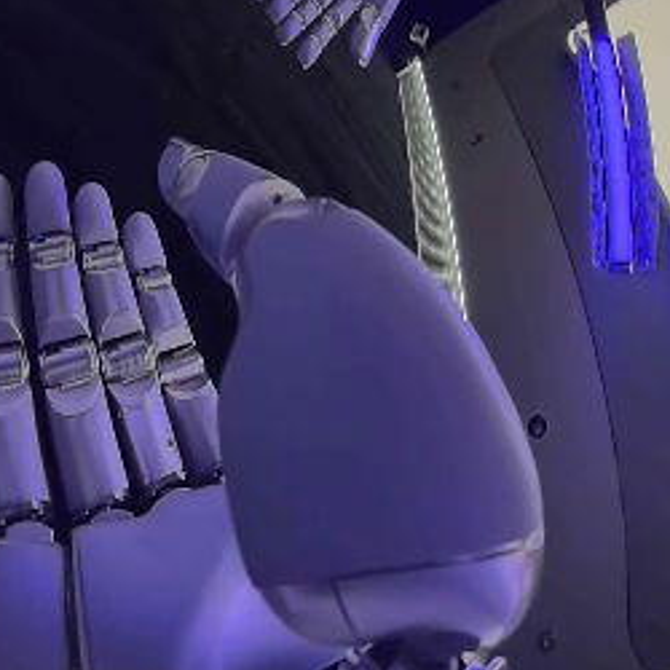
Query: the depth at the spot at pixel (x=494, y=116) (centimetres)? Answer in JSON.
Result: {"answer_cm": 191.5}
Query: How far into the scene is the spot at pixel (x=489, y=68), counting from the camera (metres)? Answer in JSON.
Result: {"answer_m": 2.054}
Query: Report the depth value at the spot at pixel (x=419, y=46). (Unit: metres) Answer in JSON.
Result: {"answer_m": 2.559}
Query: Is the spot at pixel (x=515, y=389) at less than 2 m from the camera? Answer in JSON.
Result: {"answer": true}
